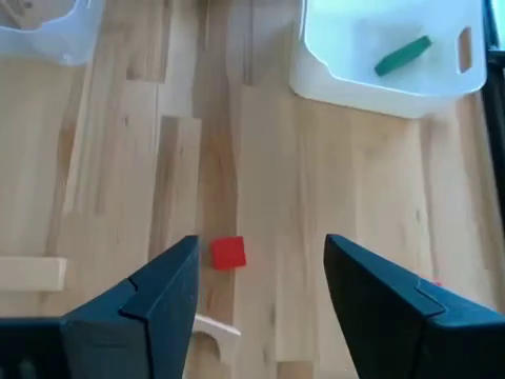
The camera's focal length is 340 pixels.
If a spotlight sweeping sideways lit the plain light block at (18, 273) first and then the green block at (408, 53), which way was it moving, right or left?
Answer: right
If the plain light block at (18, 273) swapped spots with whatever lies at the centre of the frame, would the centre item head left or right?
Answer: left
